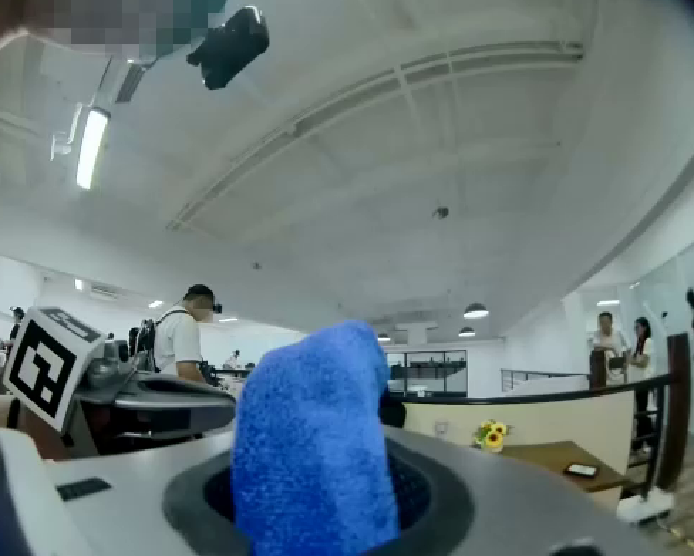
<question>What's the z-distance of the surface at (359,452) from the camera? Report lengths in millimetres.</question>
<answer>56 millimetres</answer>
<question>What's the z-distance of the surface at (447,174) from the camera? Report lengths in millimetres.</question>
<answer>2761 millimetres</answer>
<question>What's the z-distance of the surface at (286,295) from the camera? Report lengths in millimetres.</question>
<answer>4798 millimetres</answer>
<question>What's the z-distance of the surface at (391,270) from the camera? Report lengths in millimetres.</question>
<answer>4936 millimetres</answer>
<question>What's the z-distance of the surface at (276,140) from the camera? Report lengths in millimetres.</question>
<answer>2043 millimetres</answer>
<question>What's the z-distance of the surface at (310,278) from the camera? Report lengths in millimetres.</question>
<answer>5257 millimetres</answer>
